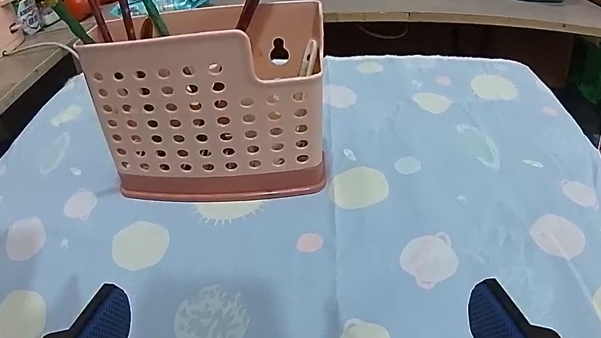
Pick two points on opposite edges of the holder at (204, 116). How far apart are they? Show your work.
True span ≈ 15.9 cm
Edge pixels: (198, 8), (211, 200)
Apparent span = √((211 − 198)² + (200 − 8)²) = 192 px
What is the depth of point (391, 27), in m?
0.73
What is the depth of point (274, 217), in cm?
32.7
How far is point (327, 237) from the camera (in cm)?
30.7
